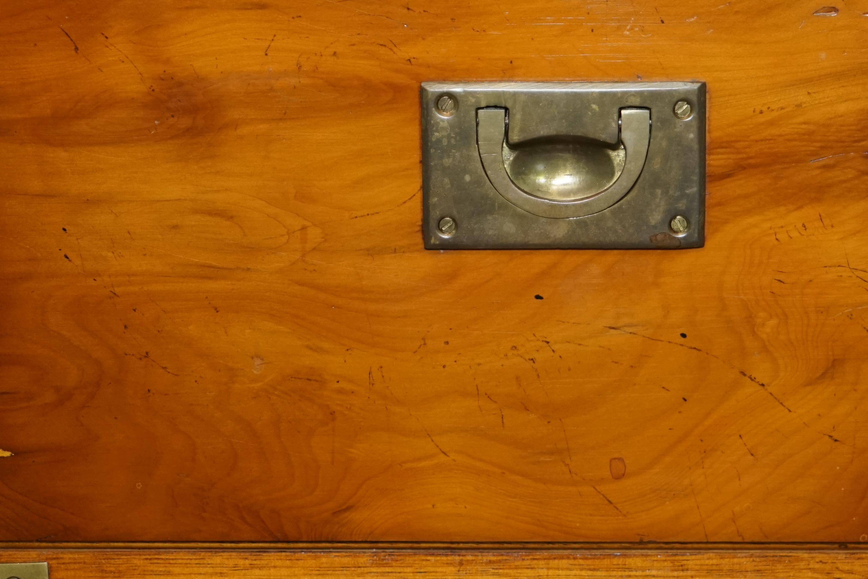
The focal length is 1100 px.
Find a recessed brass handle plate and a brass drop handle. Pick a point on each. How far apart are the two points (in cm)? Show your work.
Recessed brass handle plate: at (563, 166), depth ≈ 36.1 cm
Brass drop handle: at (563, 164), depth ≈ 36.1 cm
Offset in the image plane ≈ 0.1 cm
Depth offset = 36.1 − 36.1 = 0.0 cm
Straight-line distance = √(offset in the image plane² + depth offset²) = √(0.1² + 0.0²) = 0.1 cm
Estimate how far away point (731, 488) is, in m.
0.367
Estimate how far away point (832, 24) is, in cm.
34.6
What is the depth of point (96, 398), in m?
0.360
